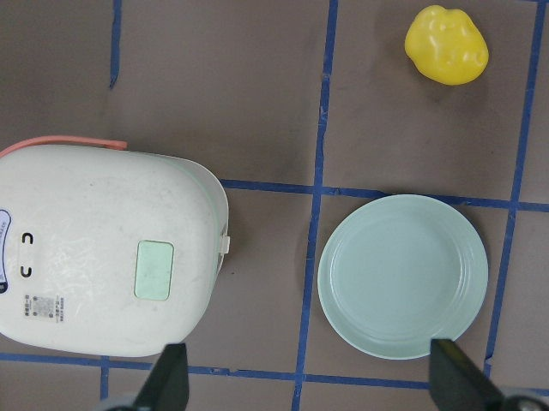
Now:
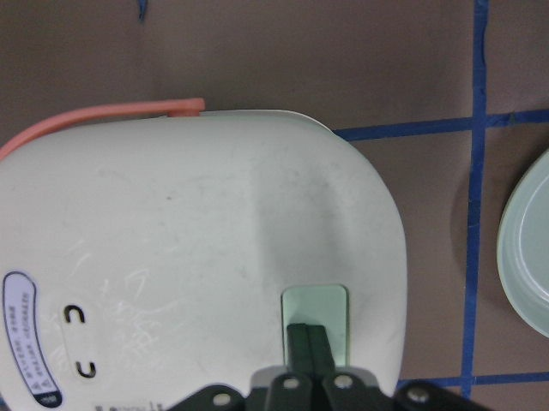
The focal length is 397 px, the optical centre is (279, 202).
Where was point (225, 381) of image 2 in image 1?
[99, 287]
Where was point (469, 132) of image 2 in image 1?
[311, 195]
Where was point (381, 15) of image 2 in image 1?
[262, 114]
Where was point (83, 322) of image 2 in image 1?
[31, 243]
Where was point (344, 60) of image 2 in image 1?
[236, 136]
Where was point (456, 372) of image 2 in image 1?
[292, 369]
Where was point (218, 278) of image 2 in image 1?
[107, 229]
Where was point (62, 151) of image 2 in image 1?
[43, 154]
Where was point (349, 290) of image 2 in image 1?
[174, 247]
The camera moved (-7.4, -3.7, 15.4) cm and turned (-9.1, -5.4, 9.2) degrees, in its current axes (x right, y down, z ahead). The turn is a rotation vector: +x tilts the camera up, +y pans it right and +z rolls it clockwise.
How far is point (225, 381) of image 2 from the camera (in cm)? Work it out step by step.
In image 1: (99, 287)
Lens distortion: small
With the camera's turn undone = (99, 287) rotated by (9.1, 5.4, -9.2) degrees = (156, 244)
Shift in y = 244 - 381 = -137 px
Pixels from centre = 244 - 202 = 42 px
Depth = (focal length · move down - pixels from centre · move ahead) / shift = (397 · (-3.7) - 42 · 15.4) / (-137) = (-1468.9 - 646.8) / (-137) = -2115.7 / (-137) = 15.4 cm
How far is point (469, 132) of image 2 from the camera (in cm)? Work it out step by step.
In image 1: (311, 195)
Lens distortion: small
With the camera's turn undone = (311, 195) rotated by (9.1, 5.4, -9.2) degrees = (343, 123)
Shift in x = 343 - 469 = -126 px
Pixels from centre = 343 - 279 = 64 px
Depth = (focal length · move right - pixels from centre · move ahead) / shift = (397 · (-7.4) - 64 · 15.4) / (-126) = (-2937.8 - 985.6) / (-126) = -3923.4 / (-126) = 31.1 cm
